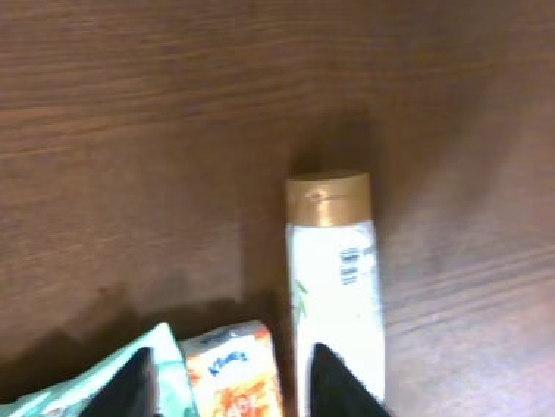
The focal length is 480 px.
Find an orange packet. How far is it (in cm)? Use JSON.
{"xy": [229, 354], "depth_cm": 26.7}
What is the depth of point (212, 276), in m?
0.285
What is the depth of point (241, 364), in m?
0.270
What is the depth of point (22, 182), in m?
0.247
